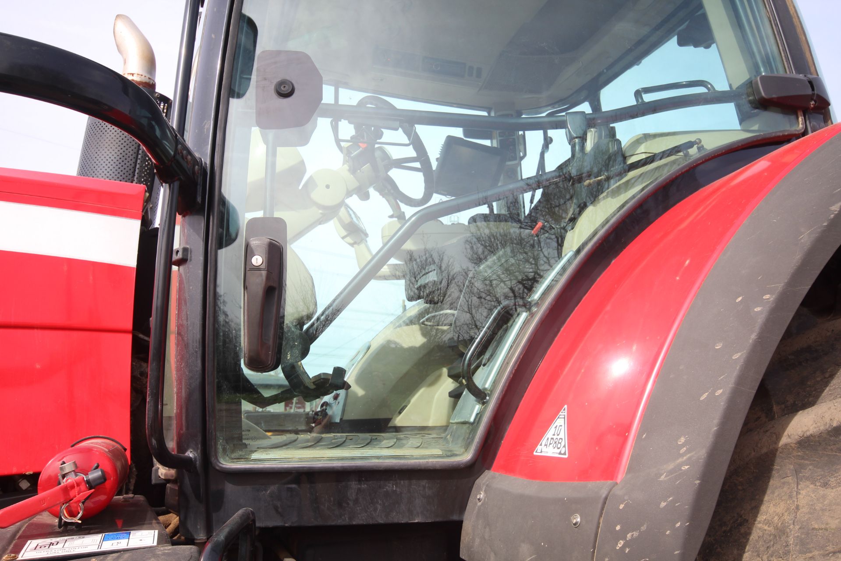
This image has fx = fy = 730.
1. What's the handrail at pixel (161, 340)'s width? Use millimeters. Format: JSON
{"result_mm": 32}
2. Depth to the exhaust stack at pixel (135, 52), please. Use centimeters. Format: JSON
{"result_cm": 210.3}
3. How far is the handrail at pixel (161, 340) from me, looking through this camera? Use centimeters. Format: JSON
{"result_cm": 151.2}
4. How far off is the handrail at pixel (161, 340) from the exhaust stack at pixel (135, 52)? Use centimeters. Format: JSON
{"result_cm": 102.1}
